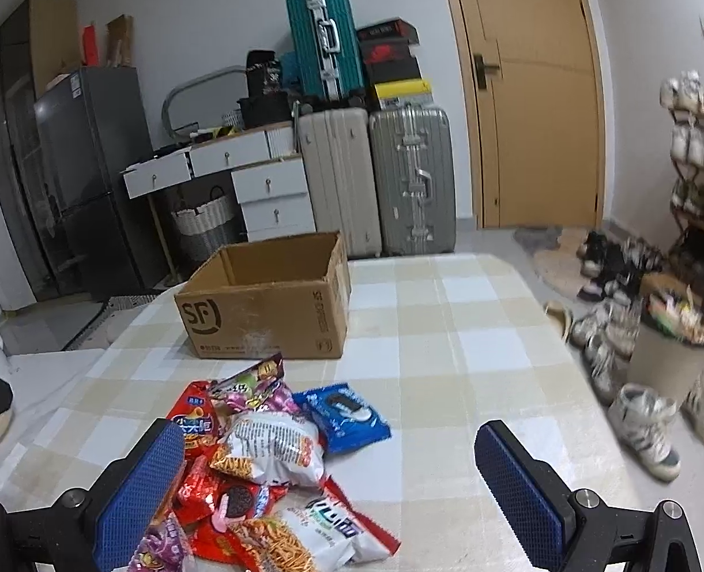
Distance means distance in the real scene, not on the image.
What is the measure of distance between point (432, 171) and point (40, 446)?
6.058 feet

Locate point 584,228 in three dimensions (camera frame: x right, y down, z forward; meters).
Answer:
(1.953, -0.539, 2.495)

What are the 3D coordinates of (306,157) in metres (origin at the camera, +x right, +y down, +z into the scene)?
(-0.226, -0.673, 1.746)

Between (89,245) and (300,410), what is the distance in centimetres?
262.6

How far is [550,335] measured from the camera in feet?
1.478

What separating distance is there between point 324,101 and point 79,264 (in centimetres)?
220.4

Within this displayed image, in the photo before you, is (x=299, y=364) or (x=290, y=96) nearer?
(x=299, y=364)

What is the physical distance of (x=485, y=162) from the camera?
2364 millimetres

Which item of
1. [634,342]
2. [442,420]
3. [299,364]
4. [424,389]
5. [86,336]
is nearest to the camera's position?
[442,420]

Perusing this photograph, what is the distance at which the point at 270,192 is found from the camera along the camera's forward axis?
6.131ft

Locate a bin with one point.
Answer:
[670, 352]

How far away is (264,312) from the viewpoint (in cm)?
44.4

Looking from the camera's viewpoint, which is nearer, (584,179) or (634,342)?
(634,342)

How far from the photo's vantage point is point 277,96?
1680mm

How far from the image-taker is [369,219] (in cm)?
189.6

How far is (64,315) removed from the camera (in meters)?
2.254

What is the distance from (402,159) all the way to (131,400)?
162.7 cm

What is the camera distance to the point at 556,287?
166.5cm

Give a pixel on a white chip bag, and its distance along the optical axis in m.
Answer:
(272,438), 0.270 m

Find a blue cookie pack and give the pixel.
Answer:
(342, 410)
